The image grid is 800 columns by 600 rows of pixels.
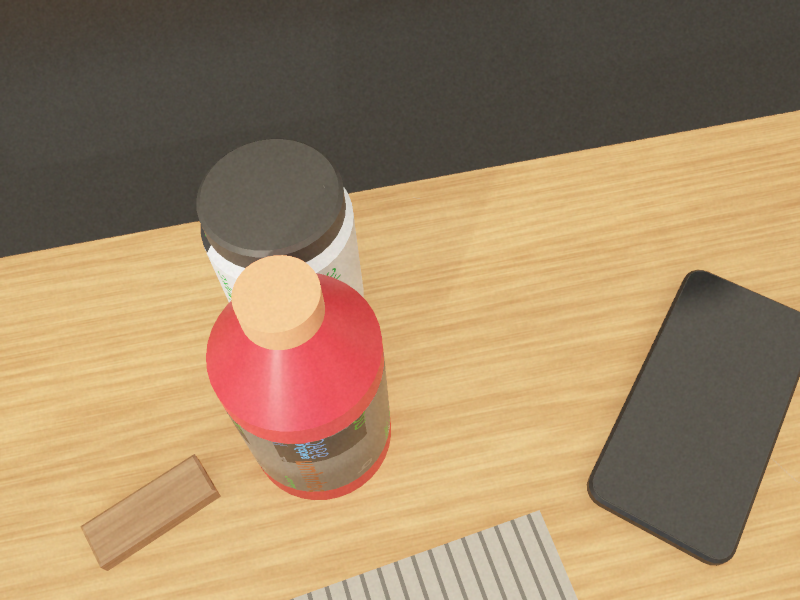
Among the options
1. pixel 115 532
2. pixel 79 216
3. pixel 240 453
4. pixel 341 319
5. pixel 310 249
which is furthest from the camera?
pixel 79 216

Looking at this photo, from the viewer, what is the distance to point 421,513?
1.162 ft

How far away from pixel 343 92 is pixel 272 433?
0.311 m

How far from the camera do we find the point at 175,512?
0.345 metres

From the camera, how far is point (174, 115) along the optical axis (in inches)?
20.08

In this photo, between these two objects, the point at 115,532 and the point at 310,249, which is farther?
the point at 115,532

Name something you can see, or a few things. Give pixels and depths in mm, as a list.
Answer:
- bottle (302, 377): 268 mm
- jar (277, 211): 324 mm

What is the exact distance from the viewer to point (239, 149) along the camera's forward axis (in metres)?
0.341

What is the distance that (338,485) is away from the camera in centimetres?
34.3

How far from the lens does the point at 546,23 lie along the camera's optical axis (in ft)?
1.670

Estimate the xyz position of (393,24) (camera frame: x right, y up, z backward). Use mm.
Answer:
(-4, 174, -483)

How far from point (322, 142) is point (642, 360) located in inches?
11.44

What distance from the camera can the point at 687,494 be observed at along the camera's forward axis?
0.347m

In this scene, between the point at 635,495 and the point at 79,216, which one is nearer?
the point at 635,495

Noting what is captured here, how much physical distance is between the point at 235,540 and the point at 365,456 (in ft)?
0.249

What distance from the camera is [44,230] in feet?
1.910

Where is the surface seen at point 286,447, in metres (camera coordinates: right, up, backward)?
(-0.043, -0.056, -0.291)

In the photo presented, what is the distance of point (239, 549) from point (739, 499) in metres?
0.228
